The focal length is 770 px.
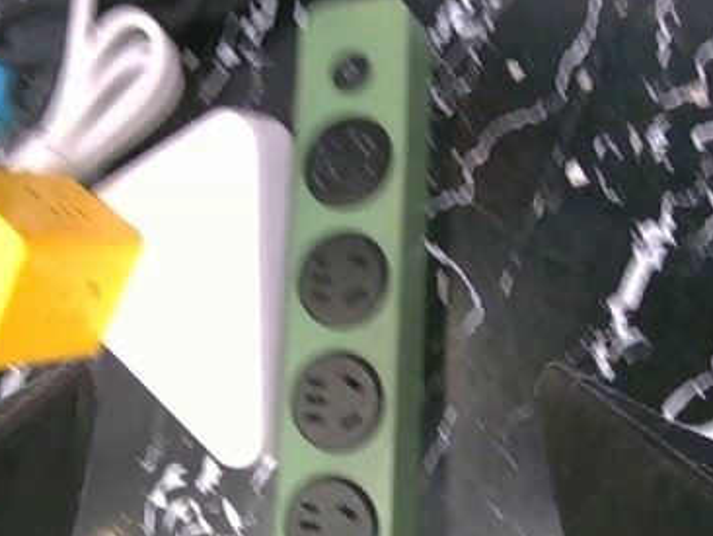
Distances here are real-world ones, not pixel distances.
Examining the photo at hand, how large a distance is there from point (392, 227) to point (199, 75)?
14.1cm

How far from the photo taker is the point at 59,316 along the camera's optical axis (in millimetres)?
289

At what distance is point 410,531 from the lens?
27.9 centimetres

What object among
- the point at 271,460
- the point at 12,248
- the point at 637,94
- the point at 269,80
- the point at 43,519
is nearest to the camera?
the point at 43,519

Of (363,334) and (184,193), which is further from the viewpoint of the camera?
(184,193)

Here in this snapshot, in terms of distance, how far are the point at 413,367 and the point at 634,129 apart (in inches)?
4.65

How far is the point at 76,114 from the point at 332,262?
0.481 feet

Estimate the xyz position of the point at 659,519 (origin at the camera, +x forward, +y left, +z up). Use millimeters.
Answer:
(96, -38, -31)

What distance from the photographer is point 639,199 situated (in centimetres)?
27.8

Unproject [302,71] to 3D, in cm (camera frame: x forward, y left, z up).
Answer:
(30.4, 2.2, 7.8)

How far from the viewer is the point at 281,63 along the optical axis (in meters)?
0.34

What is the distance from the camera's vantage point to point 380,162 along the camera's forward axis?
11.18 inches

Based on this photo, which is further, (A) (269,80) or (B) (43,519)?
(A) (269,80)

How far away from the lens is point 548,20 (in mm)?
301

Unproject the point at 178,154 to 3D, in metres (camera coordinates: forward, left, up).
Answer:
(0.301, 0.071, 0.045)

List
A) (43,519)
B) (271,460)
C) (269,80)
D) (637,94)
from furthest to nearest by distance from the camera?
(269,80), (271,460), (637,94), (43,519)

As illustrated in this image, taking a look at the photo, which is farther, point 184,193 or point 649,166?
point 184,193

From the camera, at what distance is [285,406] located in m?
0.28

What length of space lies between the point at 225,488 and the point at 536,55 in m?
0.22

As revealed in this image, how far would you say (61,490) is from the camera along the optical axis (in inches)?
5.00

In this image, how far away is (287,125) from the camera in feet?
1.11

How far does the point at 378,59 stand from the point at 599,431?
0.21 meters

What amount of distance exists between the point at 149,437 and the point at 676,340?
0.22 meters
